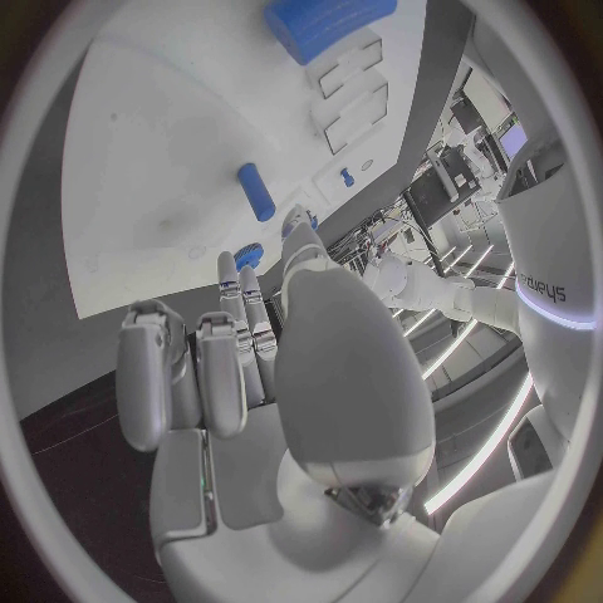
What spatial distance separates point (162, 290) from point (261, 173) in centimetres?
18.6

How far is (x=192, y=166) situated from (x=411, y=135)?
0.335 m

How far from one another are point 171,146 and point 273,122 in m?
0.075

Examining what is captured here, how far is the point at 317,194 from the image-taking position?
0.760 ft

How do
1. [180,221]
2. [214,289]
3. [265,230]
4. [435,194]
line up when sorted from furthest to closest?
[435,194]
[214,289]
[265,230]
[180,221]

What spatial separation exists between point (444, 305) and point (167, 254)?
2.106 ft

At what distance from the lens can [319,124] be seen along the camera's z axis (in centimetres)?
11.0

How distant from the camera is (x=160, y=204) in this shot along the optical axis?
93mm

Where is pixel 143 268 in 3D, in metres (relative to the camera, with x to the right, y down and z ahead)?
(-0.158, -0.028, 0.133)

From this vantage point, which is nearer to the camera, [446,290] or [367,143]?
[367,143]

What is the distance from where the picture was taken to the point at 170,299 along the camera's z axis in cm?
23.3

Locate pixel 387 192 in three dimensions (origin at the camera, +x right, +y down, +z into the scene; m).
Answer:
(0.287, -0.271, 0.442)

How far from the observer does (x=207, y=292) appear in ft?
1.039

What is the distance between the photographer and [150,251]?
12.5cm

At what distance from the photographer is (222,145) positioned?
9.2cm

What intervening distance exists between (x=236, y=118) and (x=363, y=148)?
0.169 m

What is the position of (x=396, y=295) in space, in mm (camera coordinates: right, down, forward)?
(251, -11, 379)

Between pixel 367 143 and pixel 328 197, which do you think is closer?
pixel 367 143

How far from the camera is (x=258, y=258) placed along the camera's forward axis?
28.6 cm

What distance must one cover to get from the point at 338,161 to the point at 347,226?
0.408m

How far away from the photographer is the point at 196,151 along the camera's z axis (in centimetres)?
8.3

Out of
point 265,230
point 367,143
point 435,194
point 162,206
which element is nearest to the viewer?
point 162,206

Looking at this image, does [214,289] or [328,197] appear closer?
[328,197]
